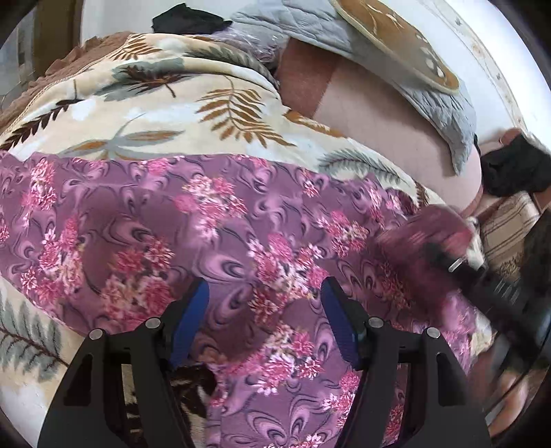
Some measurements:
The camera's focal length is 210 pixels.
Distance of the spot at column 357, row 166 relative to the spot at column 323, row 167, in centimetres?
8.1 cm
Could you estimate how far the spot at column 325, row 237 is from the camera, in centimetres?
19.7 cm
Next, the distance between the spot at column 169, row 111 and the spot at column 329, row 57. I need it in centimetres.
30.8 cm
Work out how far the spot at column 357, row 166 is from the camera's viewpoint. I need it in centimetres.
31.5 cm
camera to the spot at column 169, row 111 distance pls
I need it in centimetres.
22.1 cm
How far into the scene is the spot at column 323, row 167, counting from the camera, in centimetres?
27.9 cm
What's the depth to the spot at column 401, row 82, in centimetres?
24.9 cm
